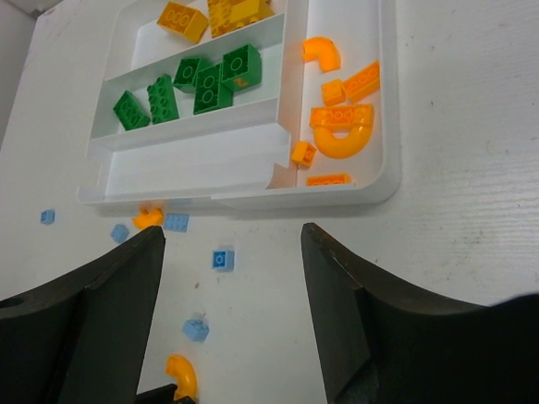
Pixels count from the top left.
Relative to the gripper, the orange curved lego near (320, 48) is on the right.
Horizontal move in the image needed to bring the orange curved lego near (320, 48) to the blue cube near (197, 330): left.
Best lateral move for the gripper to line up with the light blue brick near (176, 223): left.
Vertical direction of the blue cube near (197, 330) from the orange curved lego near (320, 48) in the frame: down
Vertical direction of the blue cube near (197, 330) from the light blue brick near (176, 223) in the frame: down
